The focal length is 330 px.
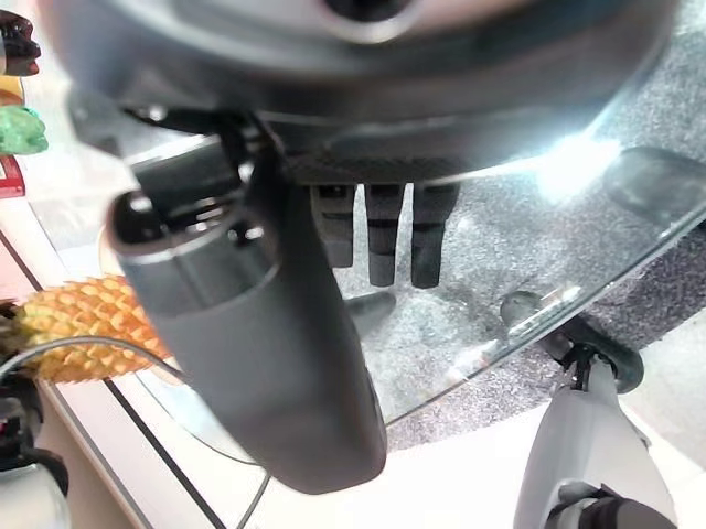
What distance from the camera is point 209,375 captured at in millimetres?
62

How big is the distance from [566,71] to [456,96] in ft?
0.056

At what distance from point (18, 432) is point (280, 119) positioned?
314mm

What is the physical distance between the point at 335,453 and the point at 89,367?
0.916 feet

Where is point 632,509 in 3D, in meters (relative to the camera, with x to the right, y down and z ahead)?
(0.179, 0.147, 0.202)

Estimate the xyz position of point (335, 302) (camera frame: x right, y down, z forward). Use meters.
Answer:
(-0.003, 0.006, 0.070)

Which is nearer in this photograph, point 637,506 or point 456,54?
point 456,54

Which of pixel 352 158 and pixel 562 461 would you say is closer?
pixel 352 158

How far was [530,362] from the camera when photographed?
58.1 centimetres

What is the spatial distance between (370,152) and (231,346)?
4.3cm

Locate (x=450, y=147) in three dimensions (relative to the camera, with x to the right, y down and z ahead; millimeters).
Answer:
(19, -24, 61)

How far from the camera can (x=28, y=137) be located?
0.421 m

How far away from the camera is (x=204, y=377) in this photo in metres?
0.062

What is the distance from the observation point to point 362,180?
0.069 meters

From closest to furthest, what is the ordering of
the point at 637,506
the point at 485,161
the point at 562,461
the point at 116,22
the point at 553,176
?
the point at 116,22 < the point at 485,161 < the point at 637,506 < the point at 562,461 < the point at 553,176

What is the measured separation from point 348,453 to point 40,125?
1.916 feet

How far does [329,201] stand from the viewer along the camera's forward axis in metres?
0.115

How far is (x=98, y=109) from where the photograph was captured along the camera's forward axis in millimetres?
48

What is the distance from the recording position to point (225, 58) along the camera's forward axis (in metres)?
0.046

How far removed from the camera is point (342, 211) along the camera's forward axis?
0.411ft

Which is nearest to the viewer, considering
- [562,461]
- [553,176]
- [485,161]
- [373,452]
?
[485,161]

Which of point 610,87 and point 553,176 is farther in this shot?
point 553,176

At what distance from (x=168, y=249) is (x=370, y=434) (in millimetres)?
68
